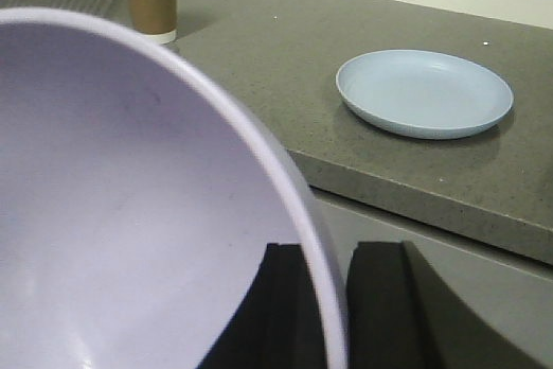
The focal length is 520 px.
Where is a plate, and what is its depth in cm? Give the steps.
Pixel: (413, 93)
Endpoints: (336, 83), (511, 105)
Size in pixels = √((511 − 336)² + (105 − 83)²) = 176 px
True size ≈ 21.7 cm
Depth = focal length × true size ÷ size in pixels = 520 × 21.7 ÷ 176 = 64.1 cm
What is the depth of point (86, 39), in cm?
11.5
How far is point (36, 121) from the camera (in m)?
0.141
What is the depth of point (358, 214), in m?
0.591
